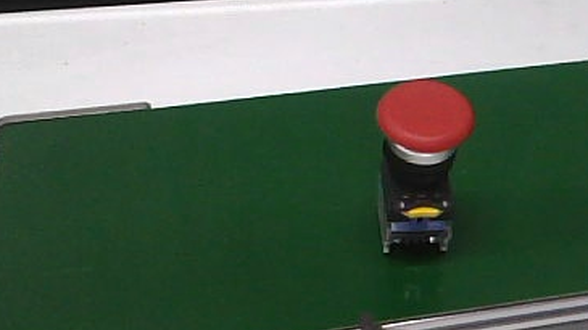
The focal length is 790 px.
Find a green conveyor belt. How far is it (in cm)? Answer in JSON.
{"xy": [161, 232], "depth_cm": 36.4}
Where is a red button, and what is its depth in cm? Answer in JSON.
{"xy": [426, 118], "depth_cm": 30.1}
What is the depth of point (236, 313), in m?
0.34
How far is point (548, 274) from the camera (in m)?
0.36
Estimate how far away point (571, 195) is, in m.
0.39
